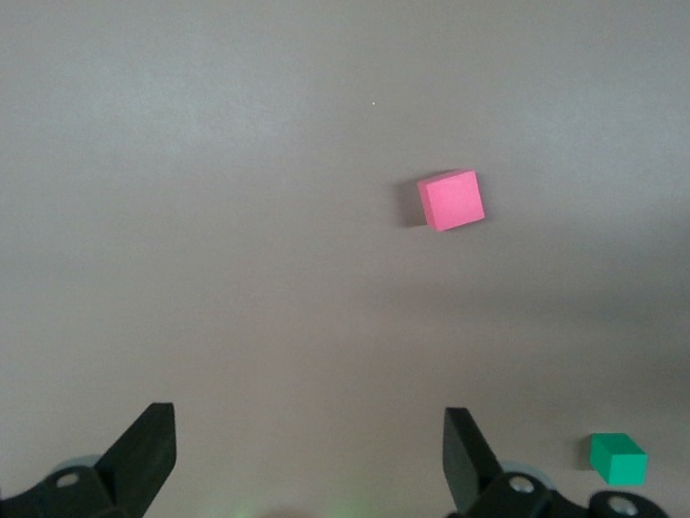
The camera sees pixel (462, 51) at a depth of 22 in.
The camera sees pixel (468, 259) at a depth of 24 in.
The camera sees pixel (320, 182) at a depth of 24 in.
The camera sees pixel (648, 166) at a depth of 24 in.
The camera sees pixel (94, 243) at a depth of 24 in.
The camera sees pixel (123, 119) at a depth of 23 in.
